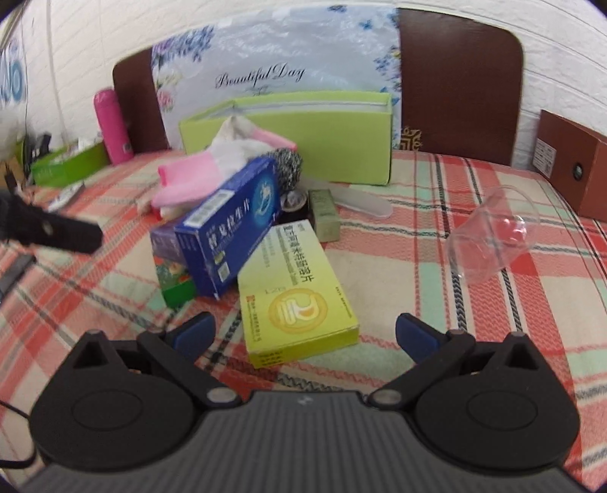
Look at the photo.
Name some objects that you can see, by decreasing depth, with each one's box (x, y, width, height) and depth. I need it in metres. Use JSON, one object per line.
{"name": "pink bottle", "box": [94, 88, 40, 77], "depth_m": 0.536}
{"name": "light green box", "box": [179, 91, 213, 94], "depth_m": 0.293}
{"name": "small green box", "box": [308, 190, 33, 52], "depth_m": 0.237}
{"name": "small green box", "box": [154, 256, 43, 53], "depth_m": 0.193}
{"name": "purple box", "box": [149, 217, 37, 48], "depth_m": 0.177}
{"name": "blue medicine box", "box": [175, 157, 105, 142], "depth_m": 0.165}

